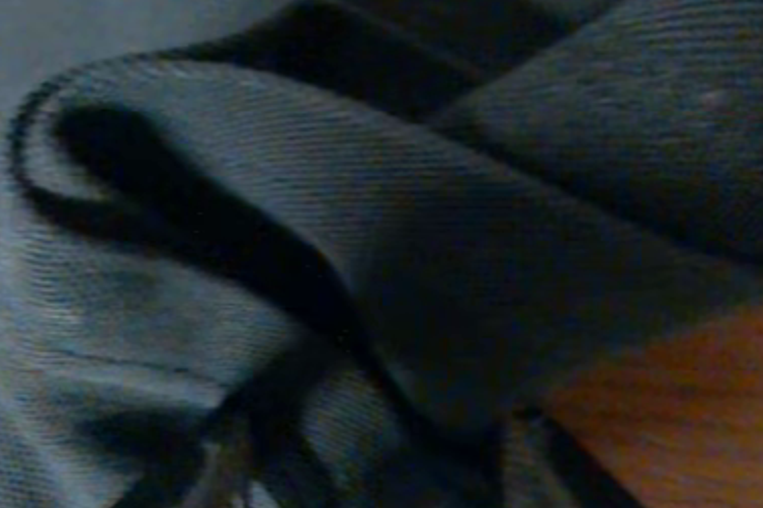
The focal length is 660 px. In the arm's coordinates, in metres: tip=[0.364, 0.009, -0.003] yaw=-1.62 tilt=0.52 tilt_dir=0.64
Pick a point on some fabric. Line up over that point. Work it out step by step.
Fabric: at (330, 237)
Spot straight below the gripper: (375, 454)
Offset right in the picture ≈ 0.000 m
Offset up in the picture ≈ 0.032 m
Picture right, in the arm's axes = (cos(yaw), sin(yaw)) = (cos(-1.62), sin(-1.62)) = (-0.049, -0.999)
Picture up, in the arm's axes = (-sin(yaw), cos(yaw)) = (0.999, -0.049)
Move = offset right × picture right + offset up × picture up = 0.000 × (-0.049, -0.999) + 0.032 × (0.999, -0.049) = (0.032, -0.002) m
Goal = tip + move = (0.364, 0.009) + (0.032, -0.002) = (0.396, 0.007) m
Distance to move = √(0.032² + (-0.002)²) = 0.032 m
Lined up before the move (within 0.02 m)? 0.032 ≥ 0.02, so no
